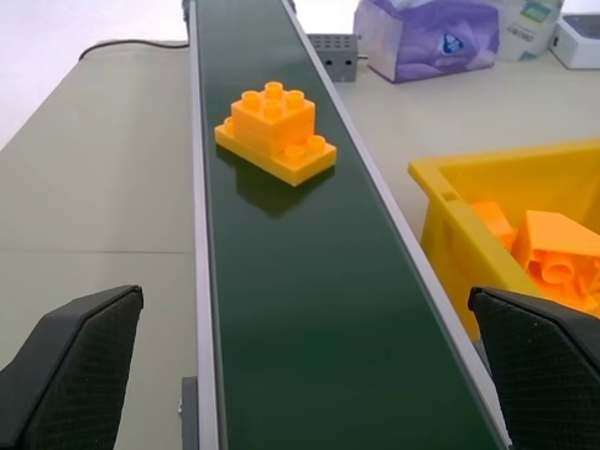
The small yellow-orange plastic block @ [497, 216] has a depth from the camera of 24.0 cm.
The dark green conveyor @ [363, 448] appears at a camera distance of 13.3 cm.
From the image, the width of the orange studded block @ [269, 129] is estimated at 5.6 cm.
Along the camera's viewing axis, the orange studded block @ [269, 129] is 22.6 cm out.
